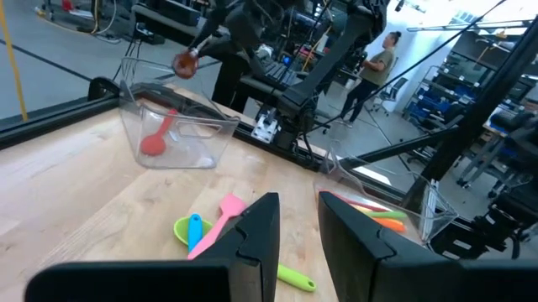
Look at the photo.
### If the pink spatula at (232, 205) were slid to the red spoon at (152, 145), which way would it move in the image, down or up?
up

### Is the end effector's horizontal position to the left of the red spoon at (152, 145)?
no

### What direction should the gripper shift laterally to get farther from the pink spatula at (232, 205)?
right

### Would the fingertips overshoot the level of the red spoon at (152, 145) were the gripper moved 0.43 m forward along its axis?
yes

